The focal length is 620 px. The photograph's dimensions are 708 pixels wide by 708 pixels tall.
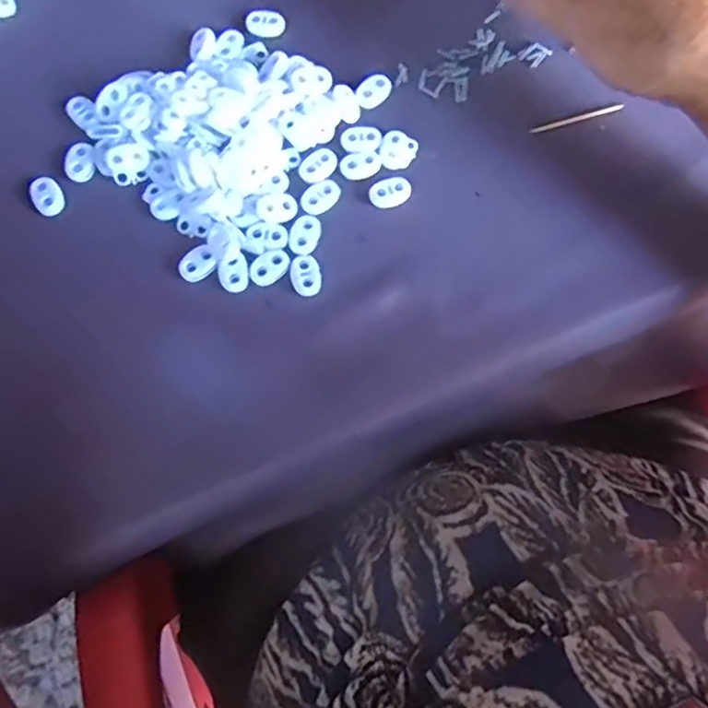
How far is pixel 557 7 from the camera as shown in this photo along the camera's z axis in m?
0.301

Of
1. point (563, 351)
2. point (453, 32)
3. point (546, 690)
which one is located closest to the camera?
point (546, 690)

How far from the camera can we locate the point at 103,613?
0.318m

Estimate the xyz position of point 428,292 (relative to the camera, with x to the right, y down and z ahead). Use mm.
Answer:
(39, -32, 323)

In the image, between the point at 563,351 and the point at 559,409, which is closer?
the point at 563,351

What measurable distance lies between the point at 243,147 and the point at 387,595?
0.240 meters

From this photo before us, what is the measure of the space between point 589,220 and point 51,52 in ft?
1.076

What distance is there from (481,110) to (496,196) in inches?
2.20

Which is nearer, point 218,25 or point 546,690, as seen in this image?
point 546,690

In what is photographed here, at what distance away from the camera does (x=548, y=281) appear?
0.328 m

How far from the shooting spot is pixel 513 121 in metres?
0.351

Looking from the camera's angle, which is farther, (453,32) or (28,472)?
(453,32)

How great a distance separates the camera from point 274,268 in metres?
0.324

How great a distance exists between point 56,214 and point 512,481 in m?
0.279

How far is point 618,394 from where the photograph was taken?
0.378m

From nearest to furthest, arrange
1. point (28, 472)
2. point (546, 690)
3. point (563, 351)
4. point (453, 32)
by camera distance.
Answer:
point (546, 690), point (28, 472), point (563, 351), point (453, 32)

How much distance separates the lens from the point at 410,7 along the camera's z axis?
1.216 feet

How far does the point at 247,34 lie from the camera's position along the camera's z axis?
0.365m

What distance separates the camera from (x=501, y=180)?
342 millimetres

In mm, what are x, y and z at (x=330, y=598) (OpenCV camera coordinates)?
(-12, 123, 309)

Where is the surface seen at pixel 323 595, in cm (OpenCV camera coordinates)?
(-1.6, 12.4, 31.5)

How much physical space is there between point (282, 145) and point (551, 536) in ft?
0.800

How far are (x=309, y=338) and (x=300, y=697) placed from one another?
177mm
